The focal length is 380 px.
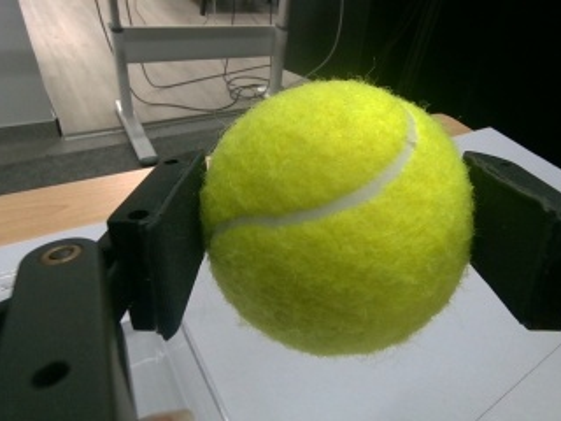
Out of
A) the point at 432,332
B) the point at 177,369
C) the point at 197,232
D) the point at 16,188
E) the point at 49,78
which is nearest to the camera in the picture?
the point at 197,232

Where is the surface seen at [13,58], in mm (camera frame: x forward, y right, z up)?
(1446, -966, 550)

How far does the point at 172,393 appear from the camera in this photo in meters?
0.249

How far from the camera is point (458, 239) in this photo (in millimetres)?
84

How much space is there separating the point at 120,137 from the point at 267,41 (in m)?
0.854

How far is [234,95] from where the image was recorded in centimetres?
221.5

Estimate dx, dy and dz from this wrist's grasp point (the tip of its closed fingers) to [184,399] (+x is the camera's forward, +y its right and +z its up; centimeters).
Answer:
(14.0, -7.3, -12.5)

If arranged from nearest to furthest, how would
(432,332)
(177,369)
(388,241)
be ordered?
(388,241), (177,369), (432,332)

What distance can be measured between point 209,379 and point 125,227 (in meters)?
0.213

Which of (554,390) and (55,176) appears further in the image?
(55,176)

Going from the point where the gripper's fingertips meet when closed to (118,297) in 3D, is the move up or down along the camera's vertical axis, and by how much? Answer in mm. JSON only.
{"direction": "down", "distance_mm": 22}

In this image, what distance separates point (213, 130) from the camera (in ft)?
6.197

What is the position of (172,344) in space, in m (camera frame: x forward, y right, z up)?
(0.276, -0.076, -0.095)

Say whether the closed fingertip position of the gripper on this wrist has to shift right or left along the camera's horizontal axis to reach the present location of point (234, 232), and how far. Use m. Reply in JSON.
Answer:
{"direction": "left", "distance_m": 0.023}

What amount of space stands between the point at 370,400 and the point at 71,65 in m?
2.524

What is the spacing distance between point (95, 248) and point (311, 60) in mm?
2185

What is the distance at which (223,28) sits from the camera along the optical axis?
1756mm

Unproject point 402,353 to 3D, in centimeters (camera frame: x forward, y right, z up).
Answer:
(29.0, 9.5, -11.2)

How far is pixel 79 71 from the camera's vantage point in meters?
2.201

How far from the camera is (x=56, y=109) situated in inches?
72.76

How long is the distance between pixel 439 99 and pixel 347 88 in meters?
1.670

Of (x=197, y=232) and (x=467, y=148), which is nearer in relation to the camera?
(x=197, y=232)

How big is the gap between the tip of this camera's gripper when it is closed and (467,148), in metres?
0.549

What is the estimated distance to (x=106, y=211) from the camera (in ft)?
1.337

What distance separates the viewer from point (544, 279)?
7.6 cm

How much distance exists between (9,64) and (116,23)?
406mm

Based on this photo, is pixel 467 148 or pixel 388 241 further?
pixel 467 148
